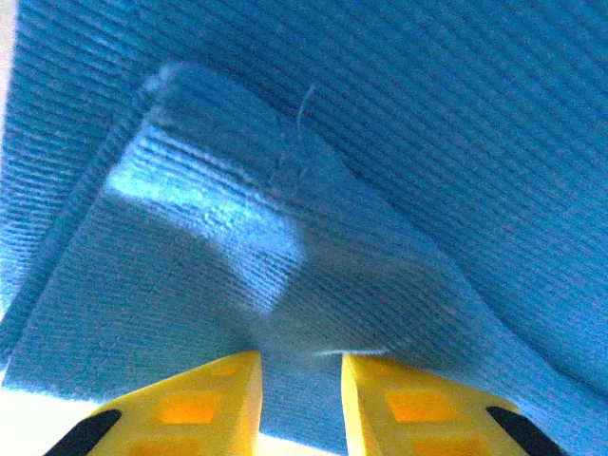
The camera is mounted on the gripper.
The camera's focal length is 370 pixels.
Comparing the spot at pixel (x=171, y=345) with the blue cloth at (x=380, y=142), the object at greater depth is the spot at pixel (x=171, y=345).
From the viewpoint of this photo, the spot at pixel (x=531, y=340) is 0.08 meters away.
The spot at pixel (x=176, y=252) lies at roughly 0.07 meters from the camera.
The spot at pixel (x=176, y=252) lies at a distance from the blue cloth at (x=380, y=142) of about 0.04 meters.
